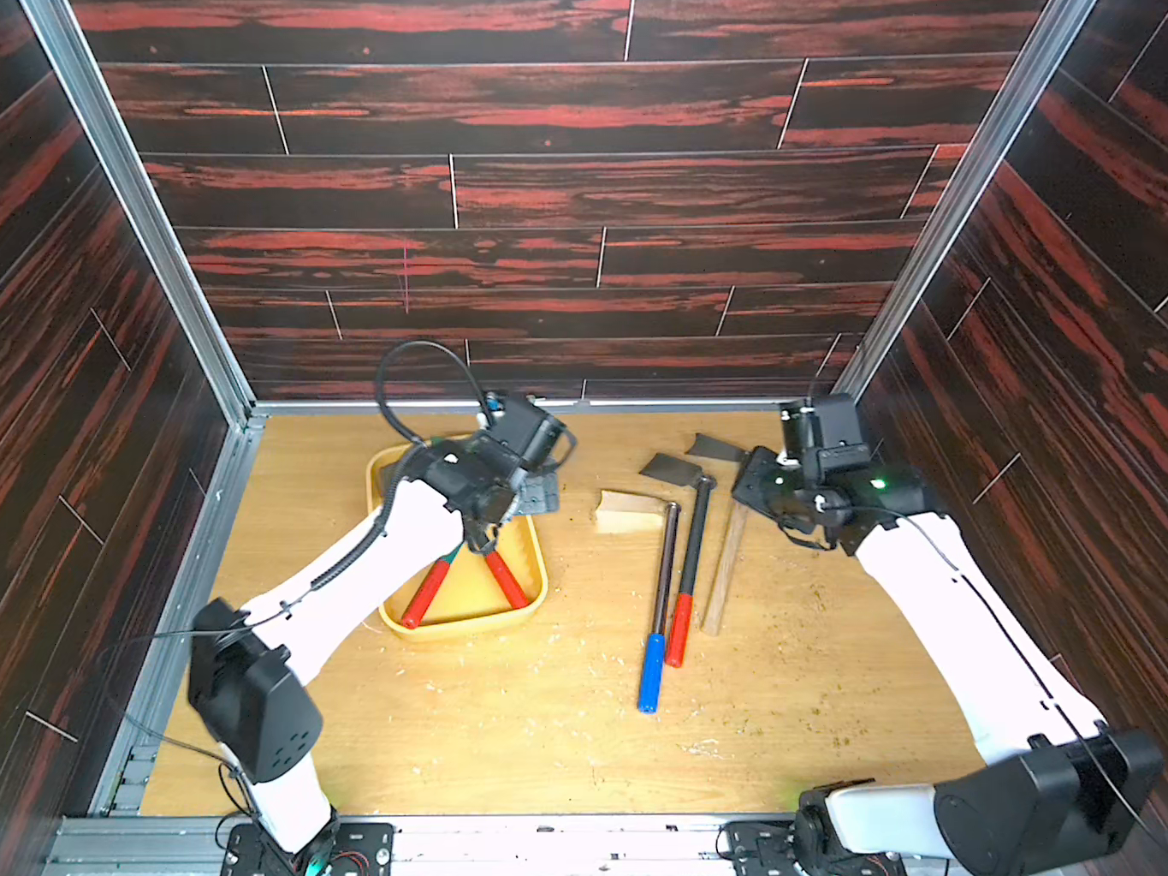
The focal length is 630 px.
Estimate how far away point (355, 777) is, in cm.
82.2
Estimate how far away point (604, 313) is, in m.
1.074
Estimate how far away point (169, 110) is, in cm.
83.2
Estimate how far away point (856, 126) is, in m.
0.861
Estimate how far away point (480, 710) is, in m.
0.870
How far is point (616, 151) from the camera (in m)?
0.863
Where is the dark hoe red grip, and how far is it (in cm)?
(657, 465), 106.9 cm
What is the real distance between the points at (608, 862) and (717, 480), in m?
0.619
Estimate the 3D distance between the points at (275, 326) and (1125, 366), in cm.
116.9
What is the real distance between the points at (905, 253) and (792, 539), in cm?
66.4
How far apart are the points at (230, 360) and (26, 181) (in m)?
0.469
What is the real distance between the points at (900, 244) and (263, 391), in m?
1.160
